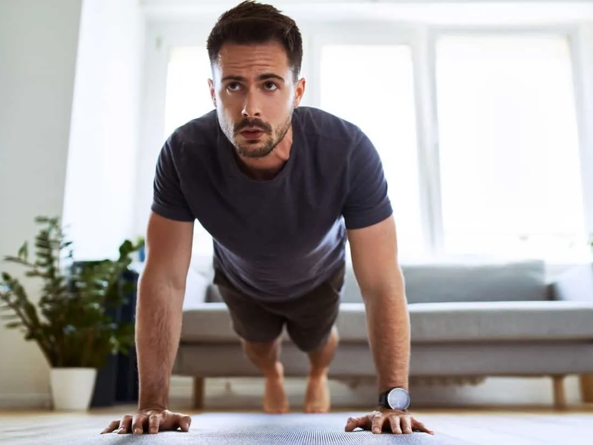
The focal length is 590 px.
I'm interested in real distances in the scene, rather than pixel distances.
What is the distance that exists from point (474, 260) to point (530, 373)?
1200mm

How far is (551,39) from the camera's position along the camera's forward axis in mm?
4007

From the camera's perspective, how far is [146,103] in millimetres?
3943

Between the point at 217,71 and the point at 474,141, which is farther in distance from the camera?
the point at 474,141

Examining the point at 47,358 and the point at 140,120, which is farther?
the point at 140,120

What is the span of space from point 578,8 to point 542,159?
1.06 m

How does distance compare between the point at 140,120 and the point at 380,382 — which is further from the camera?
the point at 140,120

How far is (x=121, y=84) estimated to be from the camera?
3554 millimetres

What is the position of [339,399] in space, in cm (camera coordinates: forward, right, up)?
(317, 23, -96)

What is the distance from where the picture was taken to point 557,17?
3.96 metres

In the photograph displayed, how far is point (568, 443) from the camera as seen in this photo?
1.06 meters

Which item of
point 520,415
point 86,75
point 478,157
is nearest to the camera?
point 520,415

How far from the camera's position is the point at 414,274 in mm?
3196

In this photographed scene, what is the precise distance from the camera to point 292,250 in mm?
1444

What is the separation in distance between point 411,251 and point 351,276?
2.38 ft

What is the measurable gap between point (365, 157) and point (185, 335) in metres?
1.49

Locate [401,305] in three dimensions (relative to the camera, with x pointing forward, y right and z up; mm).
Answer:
(1279, 229, -182)

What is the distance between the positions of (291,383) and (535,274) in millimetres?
1462

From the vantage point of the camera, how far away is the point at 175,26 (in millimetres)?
4047

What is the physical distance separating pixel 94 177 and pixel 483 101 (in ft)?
8.25

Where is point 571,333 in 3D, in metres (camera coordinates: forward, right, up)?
(2.43, 1.16, -0.47)

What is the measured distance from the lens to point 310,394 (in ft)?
7.48

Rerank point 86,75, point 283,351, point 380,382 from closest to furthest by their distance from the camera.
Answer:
point 380,382 → point 283,351 → point 86,75
